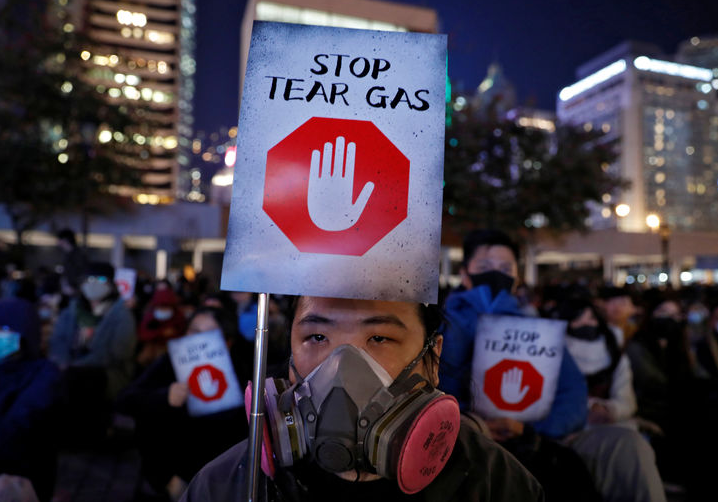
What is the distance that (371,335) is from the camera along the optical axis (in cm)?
160

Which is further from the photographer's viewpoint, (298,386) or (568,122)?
(568,122)

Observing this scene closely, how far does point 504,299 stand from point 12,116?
17033mm

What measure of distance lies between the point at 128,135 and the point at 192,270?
898 centimetres

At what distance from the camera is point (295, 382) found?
1661mm

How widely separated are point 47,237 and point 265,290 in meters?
32.0

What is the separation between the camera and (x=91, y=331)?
6268 millimetres

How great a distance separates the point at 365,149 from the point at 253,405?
27.5 inches

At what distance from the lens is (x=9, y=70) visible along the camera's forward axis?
14.8m

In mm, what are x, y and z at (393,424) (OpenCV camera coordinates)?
(91, 457, 1422)

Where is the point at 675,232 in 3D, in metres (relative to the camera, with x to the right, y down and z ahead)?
(21.19, -1.24, 36.24)

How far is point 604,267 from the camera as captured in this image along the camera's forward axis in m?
32.8

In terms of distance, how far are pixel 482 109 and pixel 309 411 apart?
19704mm

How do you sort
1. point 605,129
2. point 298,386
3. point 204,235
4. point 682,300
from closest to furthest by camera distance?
point 298,386, point 682,300, point 605,129, point 204,235

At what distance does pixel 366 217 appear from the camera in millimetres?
1366

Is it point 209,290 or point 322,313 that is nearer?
point 322,313

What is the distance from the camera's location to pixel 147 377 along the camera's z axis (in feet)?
14.1

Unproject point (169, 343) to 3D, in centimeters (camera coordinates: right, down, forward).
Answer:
(-141, 69, 402)

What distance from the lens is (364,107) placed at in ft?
4.65

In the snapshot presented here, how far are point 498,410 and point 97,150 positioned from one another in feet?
60.5

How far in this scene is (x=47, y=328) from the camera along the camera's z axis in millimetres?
7766

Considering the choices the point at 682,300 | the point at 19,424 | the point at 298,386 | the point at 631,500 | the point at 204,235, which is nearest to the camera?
the point at 298,386

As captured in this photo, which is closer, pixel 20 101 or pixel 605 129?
pixel 20 101
